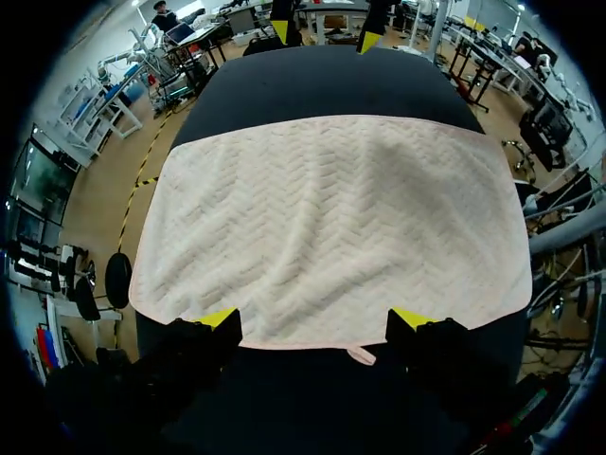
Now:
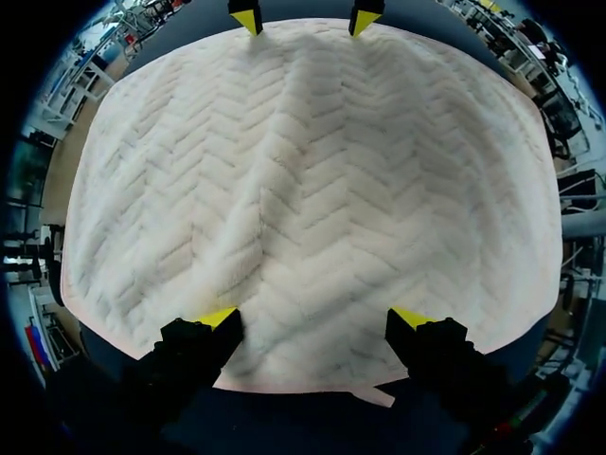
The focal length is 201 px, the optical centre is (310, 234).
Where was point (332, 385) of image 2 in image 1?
[335, 344]
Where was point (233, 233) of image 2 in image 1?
[285, 260]
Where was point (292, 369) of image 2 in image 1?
[312, 332]
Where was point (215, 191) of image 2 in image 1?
[274, 239]
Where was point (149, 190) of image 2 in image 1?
[230, 235]
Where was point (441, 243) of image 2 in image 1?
[392, 262]
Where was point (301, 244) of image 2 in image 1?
[317, 264]
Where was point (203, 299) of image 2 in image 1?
[262, 295]
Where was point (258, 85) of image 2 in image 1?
[292, 180]
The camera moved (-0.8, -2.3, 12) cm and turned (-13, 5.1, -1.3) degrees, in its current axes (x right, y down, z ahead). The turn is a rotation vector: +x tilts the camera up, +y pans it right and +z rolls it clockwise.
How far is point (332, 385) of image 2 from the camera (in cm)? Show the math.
Same point in image 1: (335, 344)
Lens distortion: too large to triangulate
Depth by eye ~ 10.1 cm
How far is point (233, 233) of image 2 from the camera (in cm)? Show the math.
Same point in image 1: (285, 260)
Lens distortion: small
Without the rotation = (285, 260) rotated by (13, -5.1, 1.3) degrees = (267, 213)
Disparity in x = 267 - 233 = 34 px
Pixels from centre = 267 - 310 = -43 px
Depth = (focal length * move right - pixels from centre * move ahead) / disparity = (201 * (-0.8) - (-43) * 12) / 34 = (-160.8 - (-516)) / 34 = 355.2 / 34 = 10.4 cm
